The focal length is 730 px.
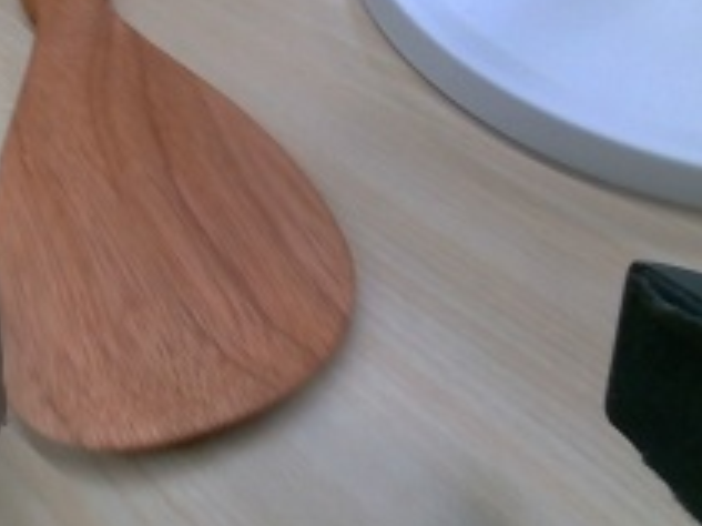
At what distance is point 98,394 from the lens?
0.132 meters

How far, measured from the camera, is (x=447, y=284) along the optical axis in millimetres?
158

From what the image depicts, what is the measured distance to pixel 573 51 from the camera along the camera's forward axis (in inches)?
7.13

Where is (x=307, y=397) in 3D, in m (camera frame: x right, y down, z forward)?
(-0.009, 0.026, 0.143)

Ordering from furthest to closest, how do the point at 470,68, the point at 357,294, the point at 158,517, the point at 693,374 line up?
the point at 470,68
the point at 357,294
the point at 158,517
the point at 693,374

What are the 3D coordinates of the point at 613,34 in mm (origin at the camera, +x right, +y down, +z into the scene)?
(62, -55, 185)

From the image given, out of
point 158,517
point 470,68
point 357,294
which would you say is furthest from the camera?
point 470,68

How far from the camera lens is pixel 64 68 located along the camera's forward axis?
0.177 meters

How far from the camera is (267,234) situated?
0.156m

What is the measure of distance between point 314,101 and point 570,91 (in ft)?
0.196

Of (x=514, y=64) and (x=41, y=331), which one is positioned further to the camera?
(x=514, y=64)

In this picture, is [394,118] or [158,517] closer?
[158,517]

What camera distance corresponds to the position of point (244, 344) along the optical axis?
5.56 inches

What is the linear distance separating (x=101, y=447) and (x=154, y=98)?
8.8cm

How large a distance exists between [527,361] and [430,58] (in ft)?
0.261

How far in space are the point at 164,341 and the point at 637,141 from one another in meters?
0.109

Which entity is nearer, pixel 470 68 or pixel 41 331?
pixel 41 331

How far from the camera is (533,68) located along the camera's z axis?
177mm

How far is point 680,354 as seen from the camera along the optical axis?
8.8 cm

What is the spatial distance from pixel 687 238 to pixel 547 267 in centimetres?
3.1

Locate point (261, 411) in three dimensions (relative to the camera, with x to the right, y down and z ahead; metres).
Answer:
(-0.018, 0.029, 0.140)

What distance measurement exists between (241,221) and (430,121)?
0.056 meters

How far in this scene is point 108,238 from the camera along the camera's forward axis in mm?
152
